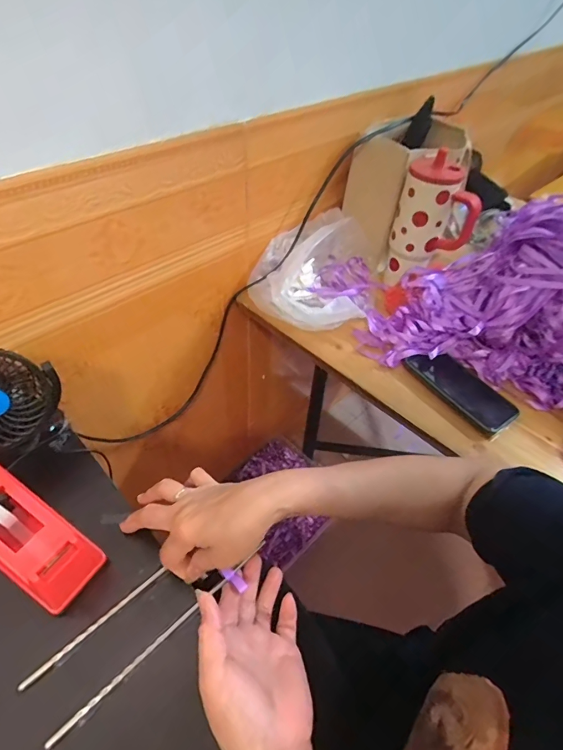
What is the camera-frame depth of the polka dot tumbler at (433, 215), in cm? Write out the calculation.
Opposite edges: (439, 149), (399, 280)
Physical span across the line of sight ≈ 23.5 cm
Span in the image = √((439 − 399)² + (280 − 149)²) = 137 px
Focal length ≈ 400 px
Distance from the camera = focal length × physical span / span in the image = 400 × 23.5 / 137 = 68.6 cm
